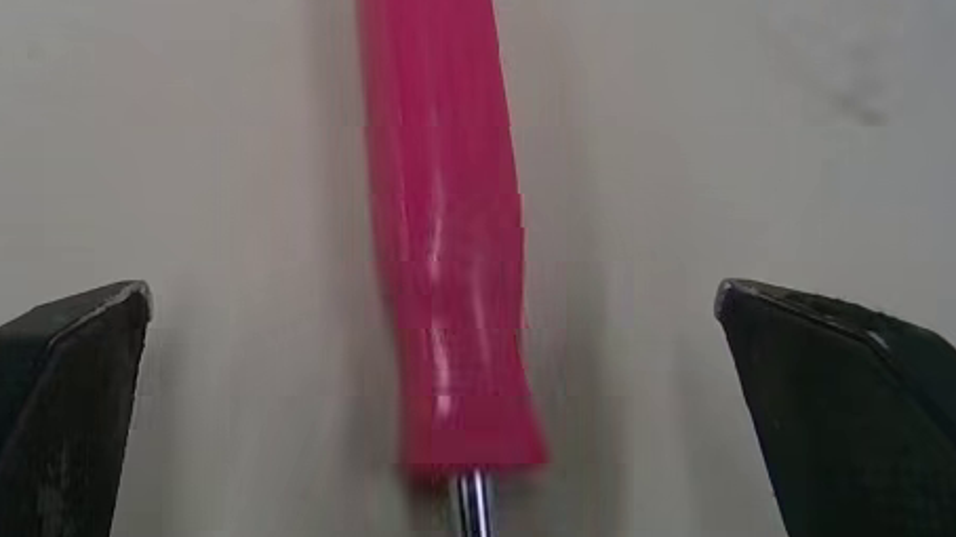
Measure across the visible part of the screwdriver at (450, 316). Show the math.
Actual size ~ 1.7 cm
Endpoints: (394, 323), (521, 309)
Apparent size = sqrt((521 - 394)**2 + (323 - 309)**2) = 128 px
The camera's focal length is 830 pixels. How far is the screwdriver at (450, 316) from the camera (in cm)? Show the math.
Depth = focal length * actual size / apparent size = 830 * 1.7 / 128 = 11.0 cm
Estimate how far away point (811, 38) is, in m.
0.155
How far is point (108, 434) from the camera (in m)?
0.085
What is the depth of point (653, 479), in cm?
11.7
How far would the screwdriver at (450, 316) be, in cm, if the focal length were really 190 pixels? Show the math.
Depth = focal length * actual size / apparent size = 190 * 1.7 / 128 = 2.5 cm
